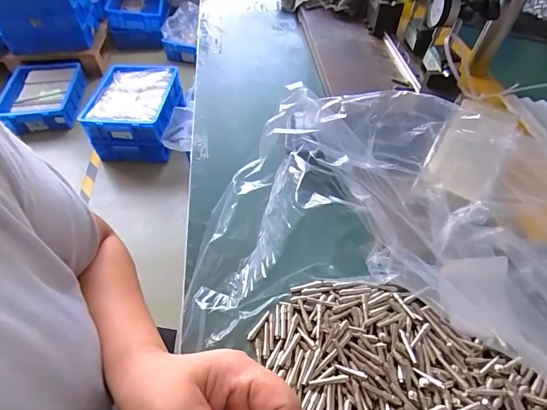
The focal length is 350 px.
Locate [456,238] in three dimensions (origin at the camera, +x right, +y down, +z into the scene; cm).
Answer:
(15.6, 2.9, 29.9)

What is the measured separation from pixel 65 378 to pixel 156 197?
1.343 metres

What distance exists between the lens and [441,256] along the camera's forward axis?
0.306 m

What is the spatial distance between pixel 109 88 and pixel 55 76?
0.519 metres

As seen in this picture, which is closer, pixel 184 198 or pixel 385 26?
pixel 385 26

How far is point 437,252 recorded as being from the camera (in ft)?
0.997

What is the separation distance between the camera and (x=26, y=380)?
188mm

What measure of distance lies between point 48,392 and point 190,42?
7.025 ft

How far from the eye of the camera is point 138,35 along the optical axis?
85.31 inches

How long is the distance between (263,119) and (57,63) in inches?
74.11

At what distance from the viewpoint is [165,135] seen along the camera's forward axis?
1409mm

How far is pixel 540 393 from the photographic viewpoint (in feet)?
0.823

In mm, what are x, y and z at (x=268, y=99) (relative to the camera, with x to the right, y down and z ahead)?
(-7, -154, 512)

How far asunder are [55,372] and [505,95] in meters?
0.571

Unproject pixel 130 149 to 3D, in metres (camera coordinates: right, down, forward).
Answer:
(-0.596, -0.232, 1.468)

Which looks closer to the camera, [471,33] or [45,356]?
[45,356]

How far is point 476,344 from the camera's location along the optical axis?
284 millimetres

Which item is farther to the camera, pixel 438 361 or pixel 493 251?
pixel 493 251

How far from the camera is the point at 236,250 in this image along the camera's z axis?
327 mm

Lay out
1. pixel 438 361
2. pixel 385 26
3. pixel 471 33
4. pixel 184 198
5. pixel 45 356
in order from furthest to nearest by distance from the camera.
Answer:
pixel 184 198, pixel 471 33, pixel 385 26, pixel 438 361, pixel 45 356

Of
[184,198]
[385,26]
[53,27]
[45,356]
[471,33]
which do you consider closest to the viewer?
[45,356]

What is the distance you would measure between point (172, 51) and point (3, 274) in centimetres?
216.3

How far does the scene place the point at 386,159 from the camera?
12.40 inches
